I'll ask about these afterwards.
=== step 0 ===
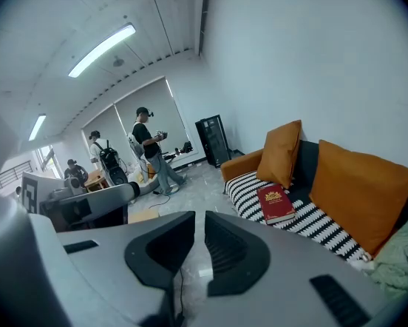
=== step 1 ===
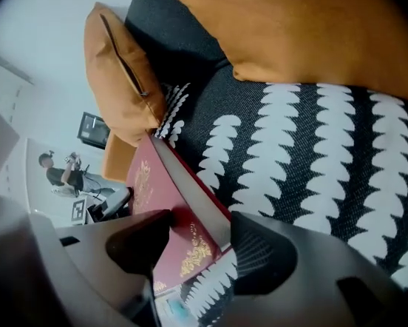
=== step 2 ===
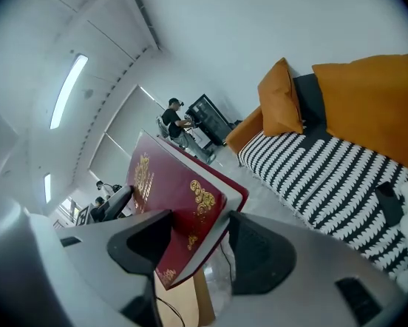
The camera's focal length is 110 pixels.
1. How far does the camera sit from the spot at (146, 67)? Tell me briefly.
The camera depth at the spot at (146, 67) is 6.2 feet.
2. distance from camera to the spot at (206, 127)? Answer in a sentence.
From where the picture was taken, the spot at (206, 127) is about 6.6 feet away.
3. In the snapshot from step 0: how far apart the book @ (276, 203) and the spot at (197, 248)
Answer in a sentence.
The Euclidean distance from the book @ (276, 203) to the spot at (197, 248) measures 2.8 feet.
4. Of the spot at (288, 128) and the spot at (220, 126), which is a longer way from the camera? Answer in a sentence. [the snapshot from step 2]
Comparing how far the spot at (288, 128) and the spot at (220, 126) are from the camera, the farther is the spot at (220, 126).
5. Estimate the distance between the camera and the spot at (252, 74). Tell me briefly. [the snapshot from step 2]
The spot at (252, 74) sits 2.8 feet from the camera.
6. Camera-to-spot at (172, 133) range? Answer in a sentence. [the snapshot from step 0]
From the lens, the spot at (172, 133) is about 9.2 feet away.
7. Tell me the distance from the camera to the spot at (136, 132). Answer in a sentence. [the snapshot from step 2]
Measured from the camera, the spot at (136, 132) is 8.6 feet away.
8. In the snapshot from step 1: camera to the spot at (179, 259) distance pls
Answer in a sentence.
The z-distance from the camera to the spot at (179, 259) is 0.3 feet.
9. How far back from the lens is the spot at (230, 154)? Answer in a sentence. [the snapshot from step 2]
In camera coordinates, the spot at (230, 154) has a depth of 6.1 feet.
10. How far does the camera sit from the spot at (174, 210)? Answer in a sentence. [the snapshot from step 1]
The range from the camera to the spot at (174, 210) is 0.4 feet.
